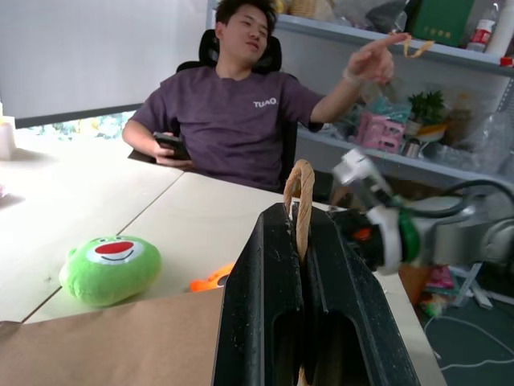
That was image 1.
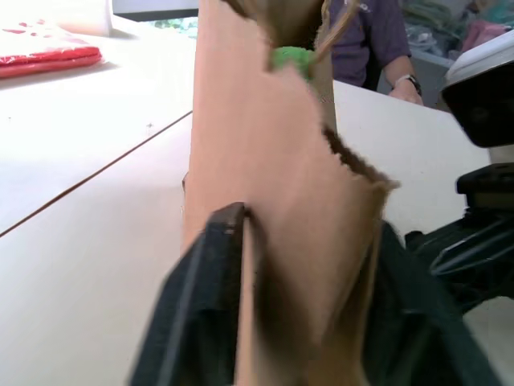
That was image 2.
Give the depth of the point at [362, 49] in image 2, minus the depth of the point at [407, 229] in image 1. 67 cm
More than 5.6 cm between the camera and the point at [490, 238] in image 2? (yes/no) Yes
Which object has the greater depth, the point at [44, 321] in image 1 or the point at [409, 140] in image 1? The point at [409, 140] in image 1
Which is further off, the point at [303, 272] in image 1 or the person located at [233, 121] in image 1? The person located at [233, 121] in image 1
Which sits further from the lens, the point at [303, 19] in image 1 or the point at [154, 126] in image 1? The point at [303, 19] in image 1
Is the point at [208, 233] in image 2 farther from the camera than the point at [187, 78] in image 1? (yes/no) No
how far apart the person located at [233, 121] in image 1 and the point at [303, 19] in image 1 64 cm
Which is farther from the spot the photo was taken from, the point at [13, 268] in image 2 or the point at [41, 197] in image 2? The point at [41, 197] in image 2
